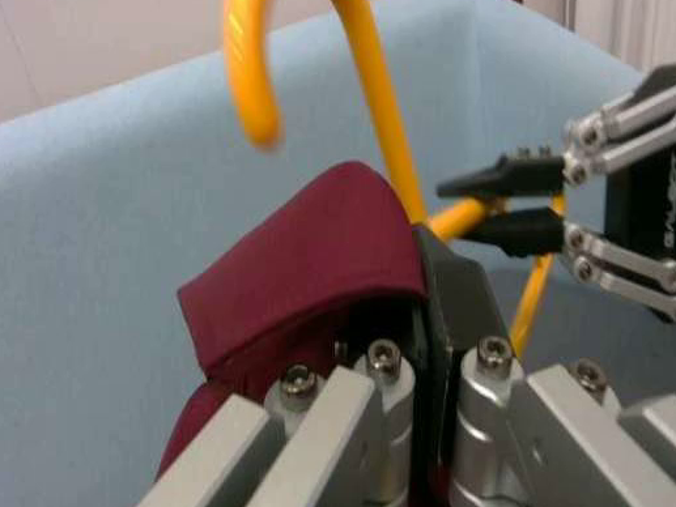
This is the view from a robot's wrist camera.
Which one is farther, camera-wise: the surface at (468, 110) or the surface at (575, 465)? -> surface at (468, 110)
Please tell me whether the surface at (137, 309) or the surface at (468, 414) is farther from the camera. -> surface at (137, 309)
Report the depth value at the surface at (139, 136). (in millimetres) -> 484
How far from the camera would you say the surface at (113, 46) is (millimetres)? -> 565
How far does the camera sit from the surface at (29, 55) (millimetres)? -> 519
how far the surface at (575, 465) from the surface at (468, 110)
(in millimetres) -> 685
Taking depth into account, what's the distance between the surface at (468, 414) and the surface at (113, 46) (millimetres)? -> 614
